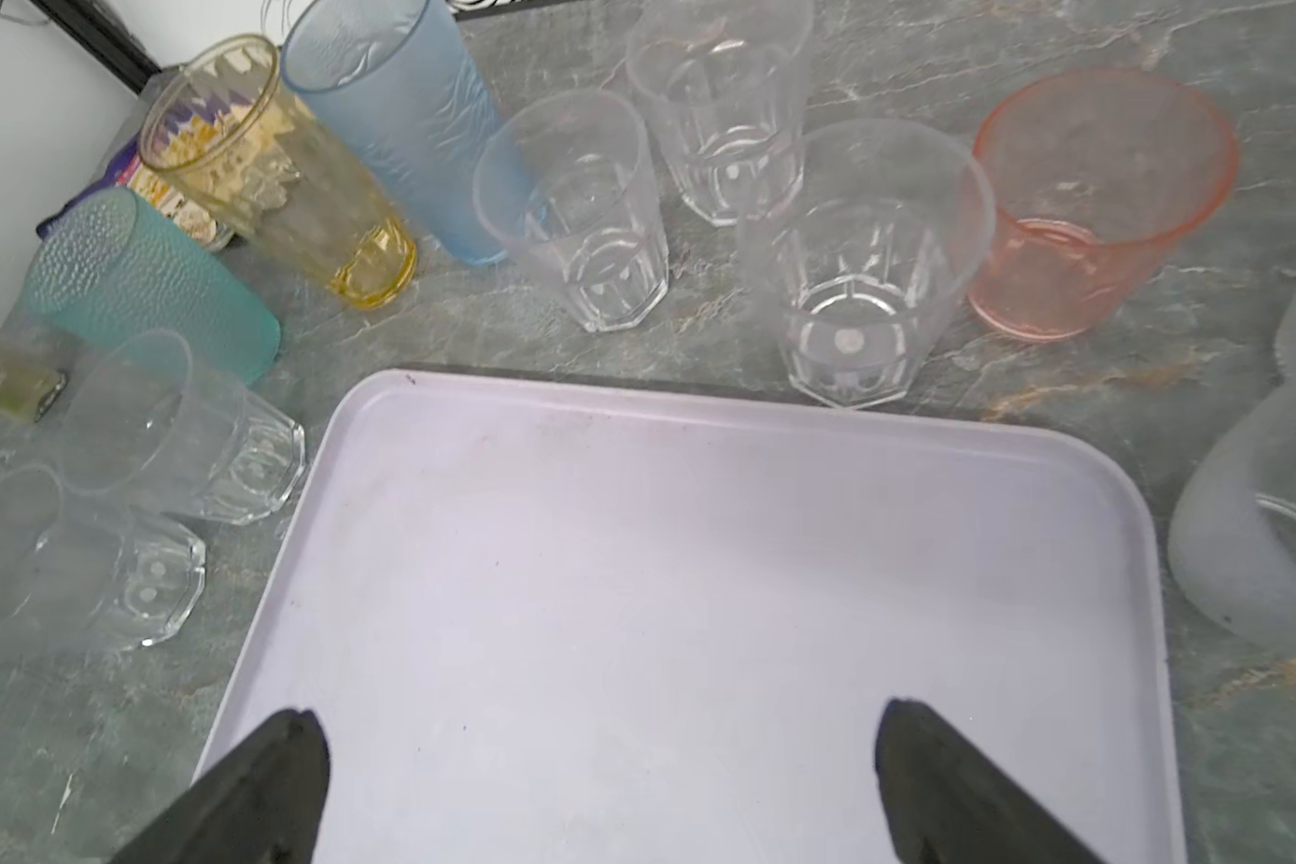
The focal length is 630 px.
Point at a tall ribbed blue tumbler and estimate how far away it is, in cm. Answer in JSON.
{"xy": [378, 63], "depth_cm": 26.9}
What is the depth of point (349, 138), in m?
0.303
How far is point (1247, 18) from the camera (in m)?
0.297
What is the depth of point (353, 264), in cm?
37.9
